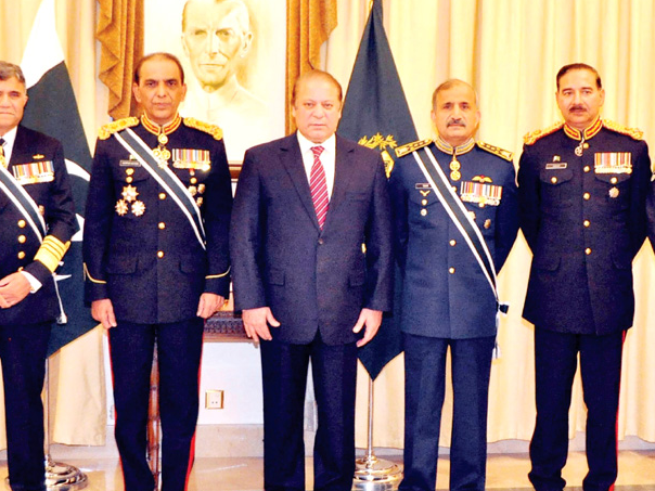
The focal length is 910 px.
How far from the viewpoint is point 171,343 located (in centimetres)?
342

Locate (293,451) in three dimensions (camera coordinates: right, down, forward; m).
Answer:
(-0.13, 0.78, 3.45)

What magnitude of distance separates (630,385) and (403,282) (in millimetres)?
1940

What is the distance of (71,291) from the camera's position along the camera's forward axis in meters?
4.20

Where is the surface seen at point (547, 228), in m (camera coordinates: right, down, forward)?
(0.82, -0.06, 3.37)

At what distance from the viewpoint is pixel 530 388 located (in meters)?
4.72

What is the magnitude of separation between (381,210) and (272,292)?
0.50 meters

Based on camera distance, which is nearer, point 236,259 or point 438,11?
point 236,259

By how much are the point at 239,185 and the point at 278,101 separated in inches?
55.5

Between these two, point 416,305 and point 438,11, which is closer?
point 416,305

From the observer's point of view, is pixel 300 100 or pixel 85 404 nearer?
pixel 300 100

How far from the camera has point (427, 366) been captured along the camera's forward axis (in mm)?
3415

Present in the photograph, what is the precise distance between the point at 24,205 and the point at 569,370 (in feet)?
6.85

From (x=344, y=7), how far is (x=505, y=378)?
2.07m

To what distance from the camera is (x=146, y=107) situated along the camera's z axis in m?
3.45

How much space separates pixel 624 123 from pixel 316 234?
2.25 metres

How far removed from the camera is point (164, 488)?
3496 millimetres

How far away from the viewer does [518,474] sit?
14.1 ft

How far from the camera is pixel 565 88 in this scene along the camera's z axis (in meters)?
3.36

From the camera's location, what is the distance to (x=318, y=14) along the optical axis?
451 cm

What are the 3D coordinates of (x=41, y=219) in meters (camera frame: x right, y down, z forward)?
(-1.05, -0.10, 3.39)
